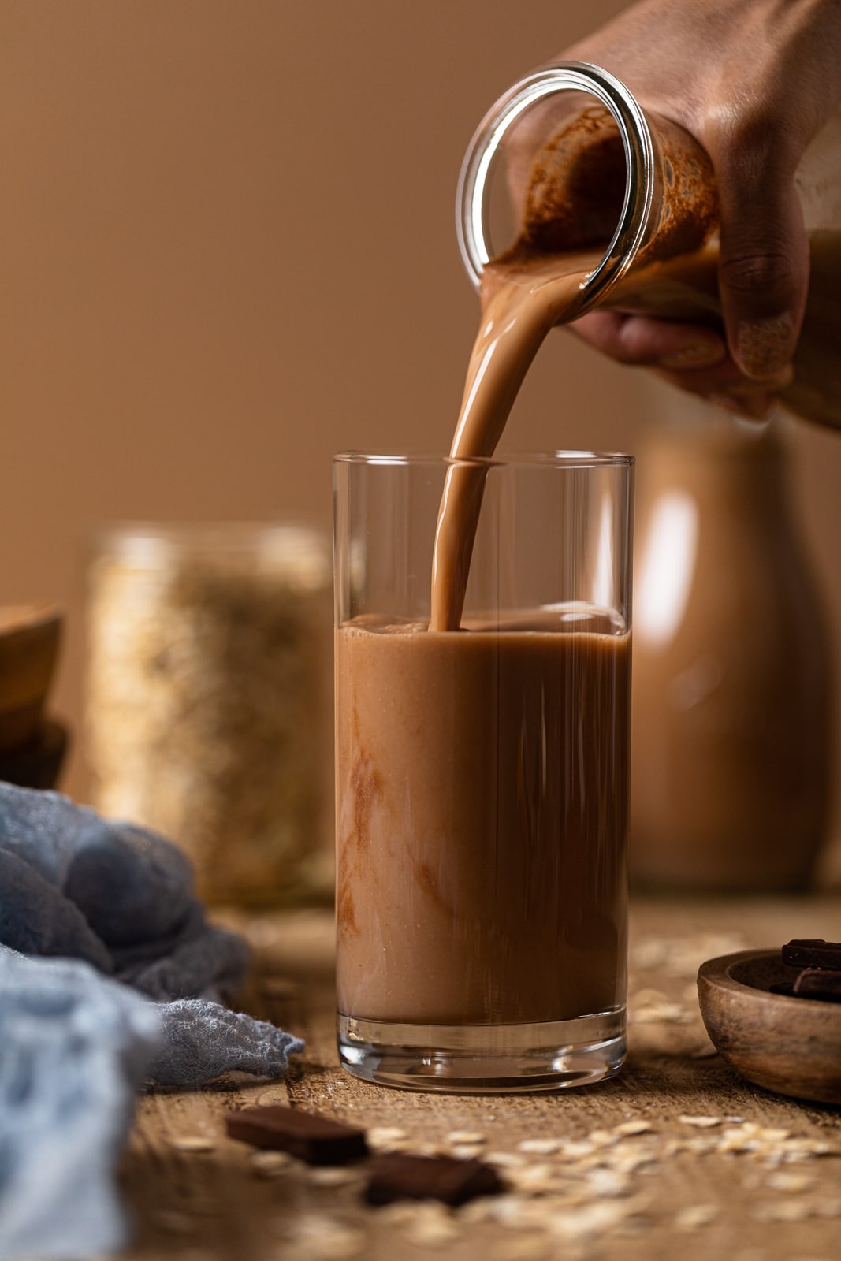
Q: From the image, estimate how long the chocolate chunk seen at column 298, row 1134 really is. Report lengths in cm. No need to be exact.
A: 3cm
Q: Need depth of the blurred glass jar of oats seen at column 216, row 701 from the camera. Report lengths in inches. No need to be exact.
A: 30in
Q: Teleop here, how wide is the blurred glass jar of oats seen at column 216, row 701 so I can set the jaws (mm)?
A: 82mm
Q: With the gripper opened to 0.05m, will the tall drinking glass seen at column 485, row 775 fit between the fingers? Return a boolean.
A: False
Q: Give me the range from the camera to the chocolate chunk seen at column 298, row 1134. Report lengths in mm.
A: 473mm
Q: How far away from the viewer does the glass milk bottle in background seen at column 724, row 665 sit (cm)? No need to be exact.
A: 79cm
